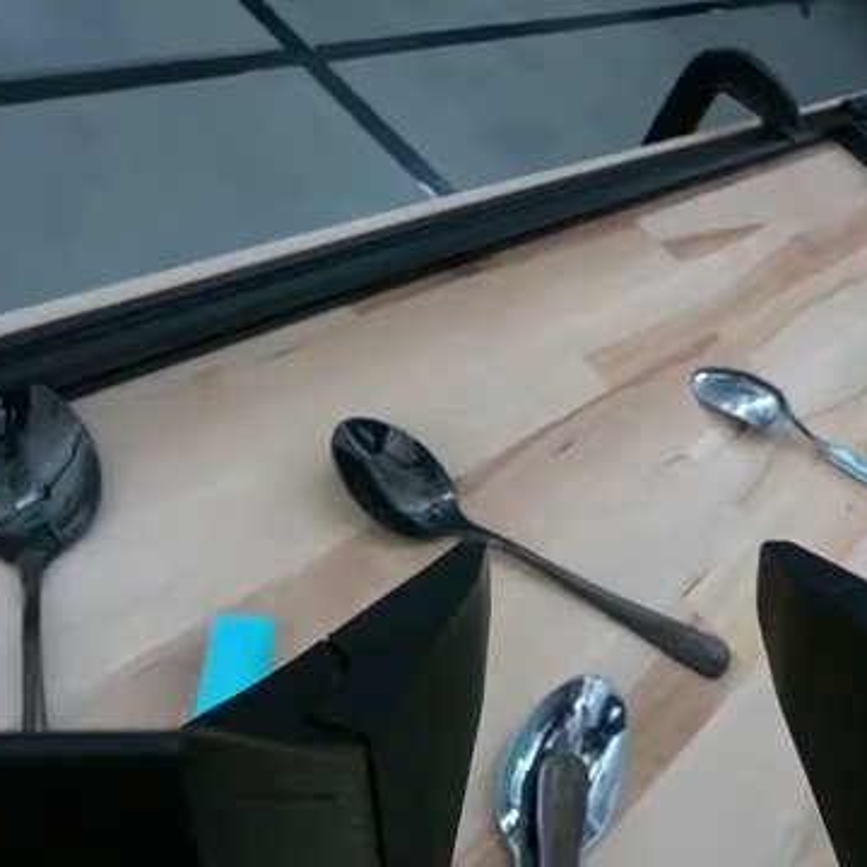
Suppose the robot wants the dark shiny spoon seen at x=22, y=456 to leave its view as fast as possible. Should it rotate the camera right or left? right
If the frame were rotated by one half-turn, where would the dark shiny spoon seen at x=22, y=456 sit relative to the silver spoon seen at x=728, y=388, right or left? right
